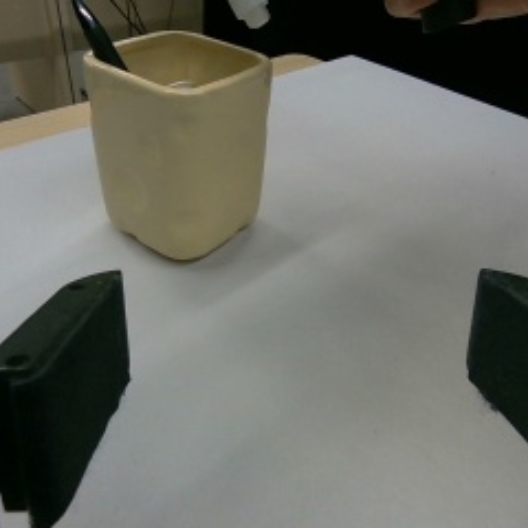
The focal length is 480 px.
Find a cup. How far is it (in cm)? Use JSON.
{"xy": [179, 111], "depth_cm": 24.1}
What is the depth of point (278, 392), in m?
0.238
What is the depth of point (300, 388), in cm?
24.2
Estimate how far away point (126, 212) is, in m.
0.301
